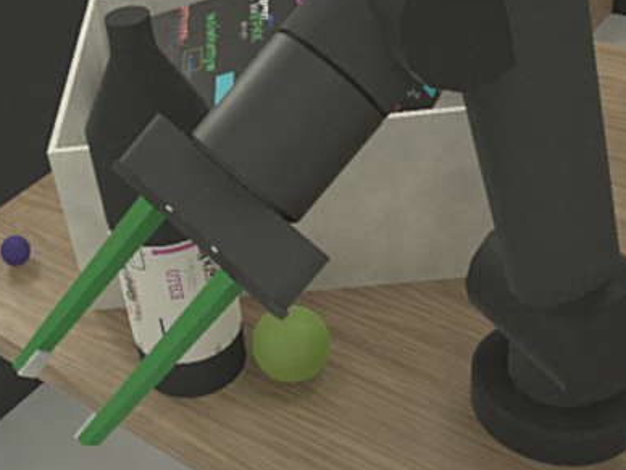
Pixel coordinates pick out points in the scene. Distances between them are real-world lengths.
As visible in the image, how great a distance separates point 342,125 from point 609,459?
35.9cm

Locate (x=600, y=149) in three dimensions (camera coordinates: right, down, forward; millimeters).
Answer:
(160, -48, 553)

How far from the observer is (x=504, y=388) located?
27.67 inches

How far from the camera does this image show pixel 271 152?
457mm

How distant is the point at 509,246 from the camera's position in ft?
1.983

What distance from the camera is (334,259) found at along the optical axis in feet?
2.720

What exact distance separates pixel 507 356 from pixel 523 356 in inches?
1.91

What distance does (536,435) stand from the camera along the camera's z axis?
2.213 ft

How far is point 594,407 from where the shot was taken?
2.248 feet

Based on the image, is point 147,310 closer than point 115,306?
Yes

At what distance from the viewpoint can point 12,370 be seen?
156.2 cm

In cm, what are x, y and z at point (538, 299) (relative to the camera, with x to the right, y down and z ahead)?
(14.2, 4.1, 62.6)

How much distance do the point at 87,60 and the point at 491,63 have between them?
532mm

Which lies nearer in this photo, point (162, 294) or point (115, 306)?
point (162, 294)

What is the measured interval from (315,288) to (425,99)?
0.655 ft

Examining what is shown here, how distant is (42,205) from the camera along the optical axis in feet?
3.212
